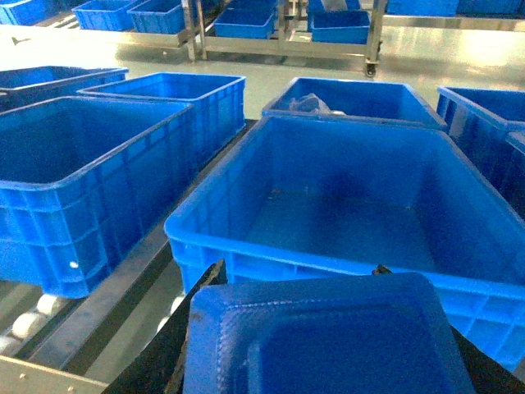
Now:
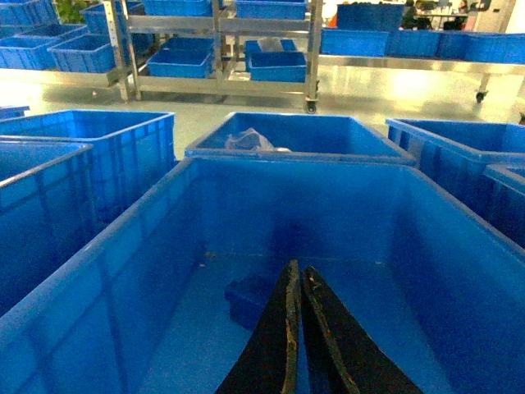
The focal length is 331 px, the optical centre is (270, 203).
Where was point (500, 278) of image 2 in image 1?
[476, 205]
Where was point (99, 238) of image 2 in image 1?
[224, 162]
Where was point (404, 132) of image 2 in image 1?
[451, 101]
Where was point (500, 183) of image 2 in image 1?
[517, 150]
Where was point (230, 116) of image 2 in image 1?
[294, 82]
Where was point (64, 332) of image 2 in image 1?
[214, 207]
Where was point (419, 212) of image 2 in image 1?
[440, 165]
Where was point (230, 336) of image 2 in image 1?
[291, 242]
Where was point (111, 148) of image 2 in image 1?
[202, 107]
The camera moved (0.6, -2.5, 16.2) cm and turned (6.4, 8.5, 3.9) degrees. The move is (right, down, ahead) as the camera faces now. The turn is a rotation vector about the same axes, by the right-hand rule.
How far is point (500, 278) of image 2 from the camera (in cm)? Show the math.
Match in image 1: (476, 205)
Lens distortion: small
Without the rotation = (476, 205) rotated by (-6.4, -8.5, -3.9) degrees = (415, 229)
Shift in x = 415 - 500 = -85 px
Pixels from centre = 415 - 270 = 145 px
Depth = (focal length * move right - pixels from centre * move ahead) / shift = (331 * 0.6 - 145 * 16.2) / (-85) = (198.6 - 2349) / (-85) = -2150.4 / (-85) = 25.3 cm
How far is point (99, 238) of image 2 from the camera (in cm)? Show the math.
Match in image 1: (224, 162)
Lens distortion: small
Without the rotation = (224, 162) rotated by (-6.4, -8.5, -3.9) degrees = (171, 203)
Shift in x = 171 - 99 = 72 px
Pixels from centre = 171 - 270 = -99 px
Depth = (focal length * move right - pixels from centre * move ahead) / shift = (331 * 0.6 - (-99) * 16.2) / 72 = (198.6 - (-1603.8)) / 72 = 1802.4 / 72 = 25.0 cm
